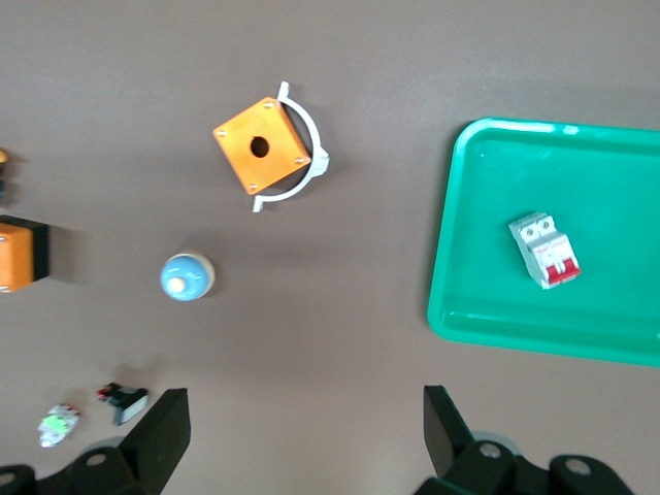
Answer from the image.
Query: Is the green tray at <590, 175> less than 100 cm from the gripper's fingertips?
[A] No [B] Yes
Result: [B] Yes
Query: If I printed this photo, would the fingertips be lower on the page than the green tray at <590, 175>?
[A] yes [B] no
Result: [A] yes
